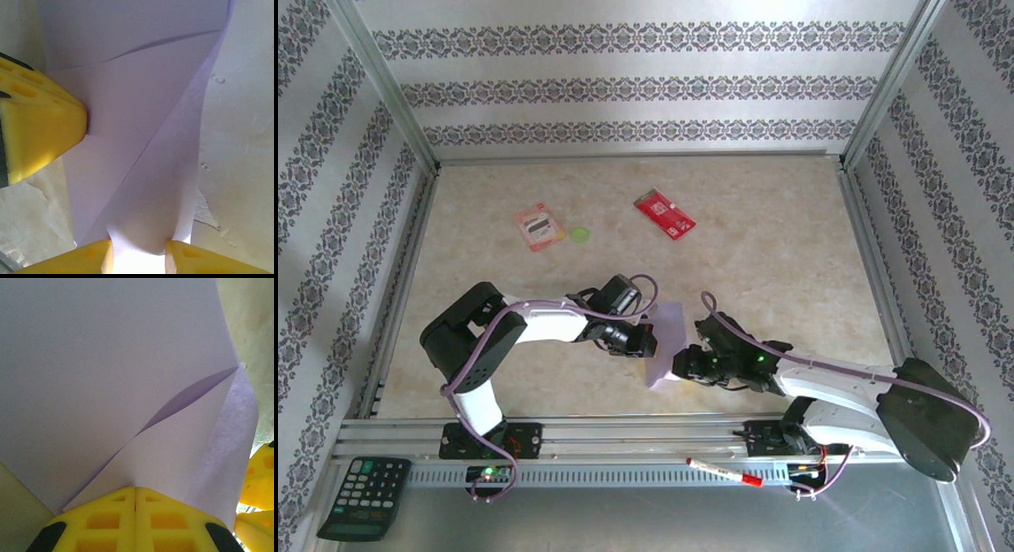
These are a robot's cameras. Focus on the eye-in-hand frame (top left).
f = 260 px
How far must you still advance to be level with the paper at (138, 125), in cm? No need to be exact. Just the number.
3
